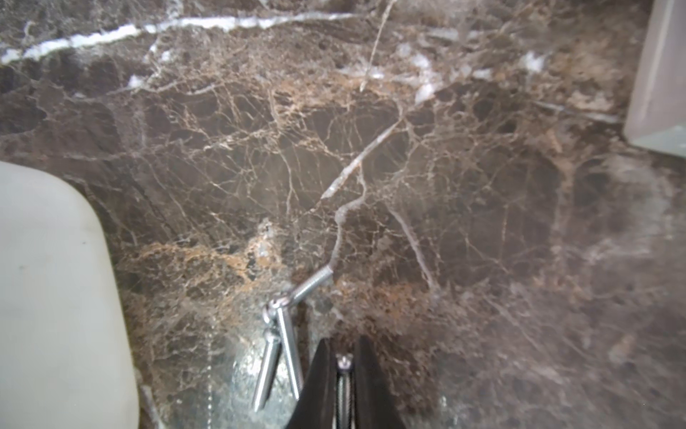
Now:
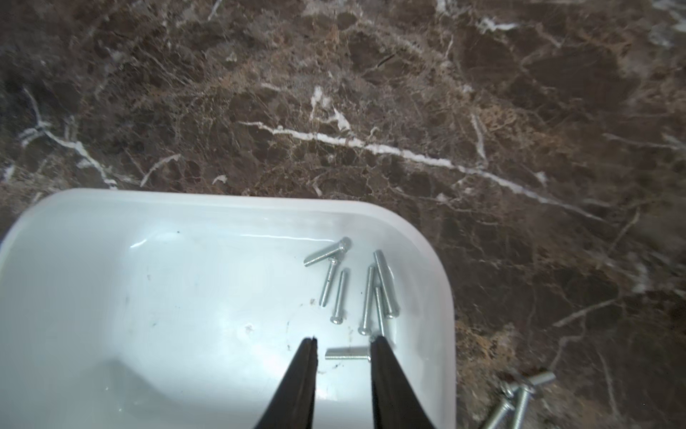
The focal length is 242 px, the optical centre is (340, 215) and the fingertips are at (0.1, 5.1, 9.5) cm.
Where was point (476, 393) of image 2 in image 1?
[244, 337]
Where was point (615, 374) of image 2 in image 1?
[420, 231]
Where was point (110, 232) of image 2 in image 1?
out of view
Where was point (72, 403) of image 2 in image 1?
out of view
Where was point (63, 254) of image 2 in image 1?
out of view
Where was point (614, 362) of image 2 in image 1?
[415, 215]
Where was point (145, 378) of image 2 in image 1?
out of view
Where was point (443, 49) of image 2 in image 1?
out of view
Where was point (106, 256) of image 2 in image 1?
out of view
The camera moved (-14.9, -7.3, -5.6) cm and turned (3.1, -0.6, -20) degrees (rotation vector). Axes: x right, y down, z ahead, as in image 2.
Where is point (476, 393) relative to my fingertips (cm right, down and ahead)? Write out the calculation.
Match in image 1: (244, 337)
Lens distortion: small
Without the rotation = (244, 337) rotated by (-3.1, 0.6, 20) degrees = (206, 312)
Parallax in x = 206 − 476 = -270 px
Pixels from centre = 206 − 340 = -134 px
Depth = (focal length × move right − pixels from centre × move ahead) ÷ parallax = (242 × (-14.9) − (-134) × (-5.6)) ÷ (-270) = (-3605.8 − 750.4) ÷ (-270) = -4356.2 ÷ (-270) = 16.1 cm
Right of the camera ≈ 9.1 cm
Down from the camera ≈ 11.1 cm
Offset = (right, down, depth) − fingertips = (9.1, 11.1, 16.1) − (0.1, 5.1, 9.5) = (9.0, 6.0, 6.6) cm
Would the fingertips close on that exact spot? no
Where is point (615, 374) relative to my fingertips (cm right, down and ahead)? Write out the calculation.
Match in image 1: (420, 231)
Lens distortion: small
Without the rotation = (420, 231) rotated by (-3.1, 0.6, 20) degrees = (411, 271)
Parallax in x = 411 − 615 = -204 px
Pixels from centre = 411 − 340 = 71 px
Depth = (focal length × move right − pixels from centre × move ahead) ÷ parallax = (242 × (-14.9) − 71 × (-5.6)) ÷ (-204) = (-3605.8 − (-397.6)) ÷ (-204) = -3208.2 ÷ (-204) = 15.7 cm
Right of the camera ≈ 18.0 cm
Down from the camera ≈ 9.7 cm
Offset = (right, down, depth) − fingertips = (18.0, 9.7, 15.7) − (0.1, 5.1, 9.5) = (17.9, 4.6, 6.2) cm
Would the fingertips close on that exact spot? no
